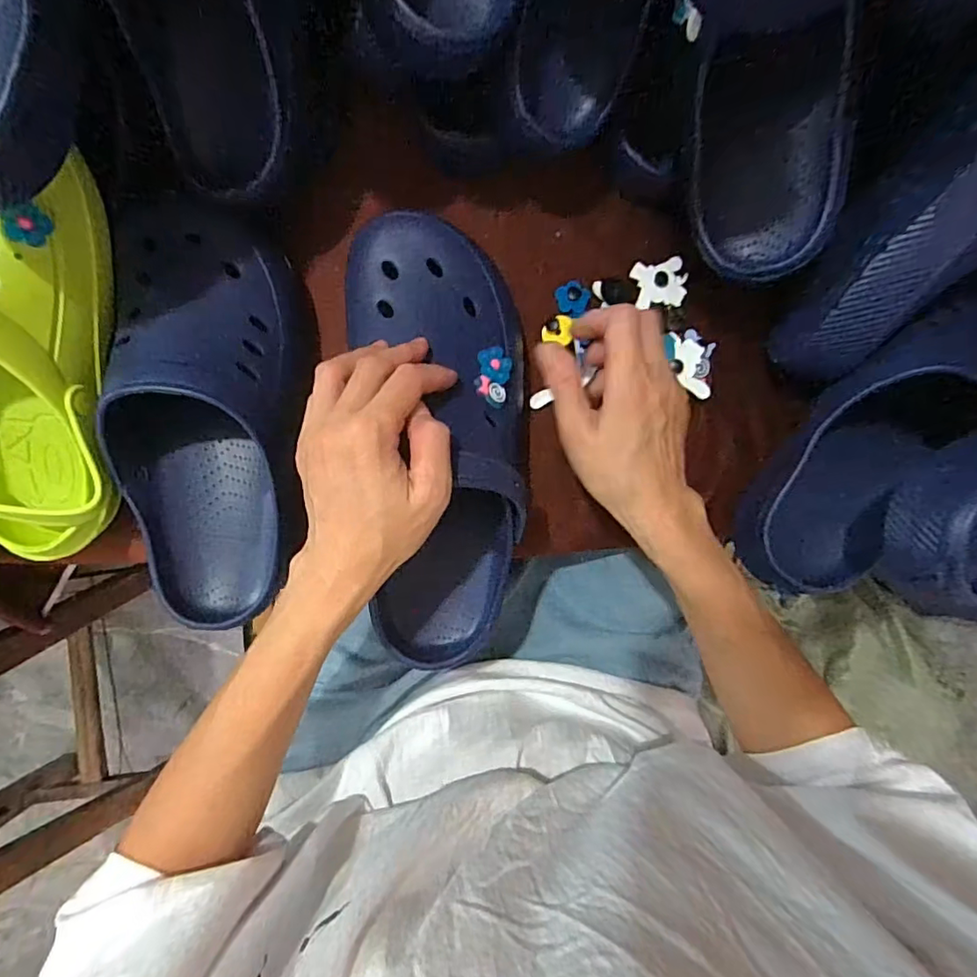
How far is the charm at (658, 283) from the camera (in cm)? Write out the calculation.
Opposite edges: (628, 276), (687, 276)
Physical span ≈ 4.4 cm
Span in pixels = 687 − 628 = 59 px
Focal length ≈ 560 px
Distance = focal length × physical span / span in pixels = 560 × 4.4 / 59 = 41.8 cm
